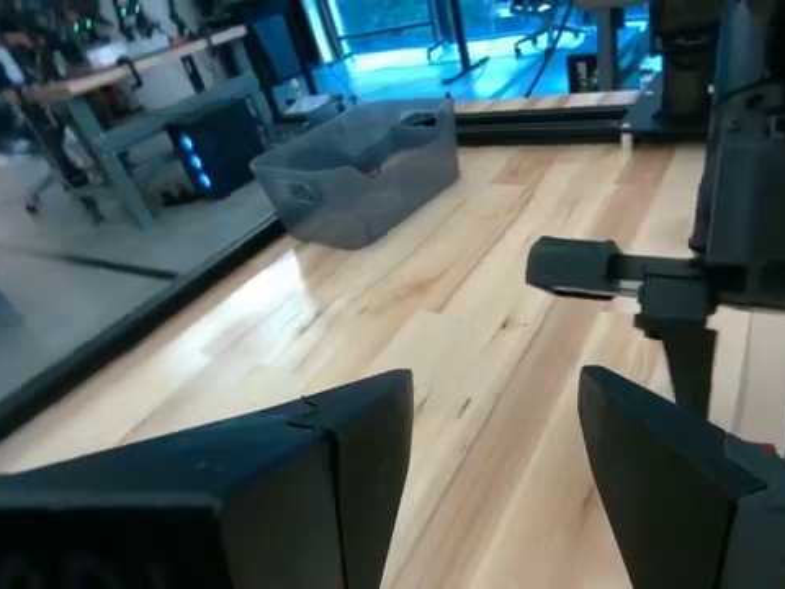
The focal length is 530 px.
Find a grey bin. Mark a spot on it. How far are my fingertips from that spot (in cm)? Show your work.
Where the fingertips would meet: pixel (494, 393), depth ≈ 11.0 cm
Grey bin: pixel (347, 180), depth ≈ 47.2 cm
Forward = object depth - fingertip depth = 47.2 - 11.0 = 36.2 cm
Right of the fingertips ≈ -9.7 cm
Down from the fingertips ≈ -12.6 cm
Straight-line distance = √(forward² + right² + down²) = √(36.2² + (-9.7)² + (-12.6)²) = 39.5 cm
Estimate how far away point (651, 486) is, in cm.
7.4
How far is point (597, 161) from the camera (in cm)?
56.4
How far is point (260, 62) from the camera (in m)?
4.033
